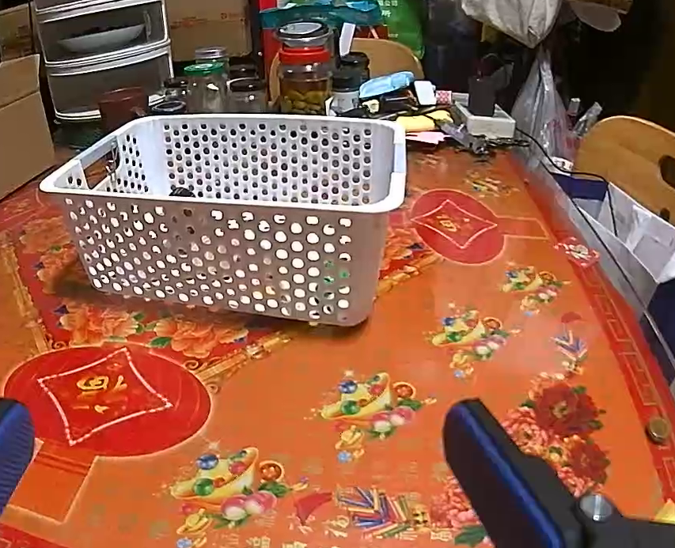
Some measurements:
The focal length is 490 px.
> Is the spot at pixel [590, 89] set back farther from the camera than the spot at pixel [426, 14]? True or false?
false
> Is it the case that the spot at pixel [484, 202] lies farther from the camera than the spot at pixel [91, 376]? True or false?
true
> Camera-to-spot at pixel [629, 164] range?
Its depth is about 72.3 centimeters.
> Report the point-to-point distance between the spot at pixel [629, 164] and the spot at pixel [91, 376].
Roughly 84.9 centimeters in a straight line.
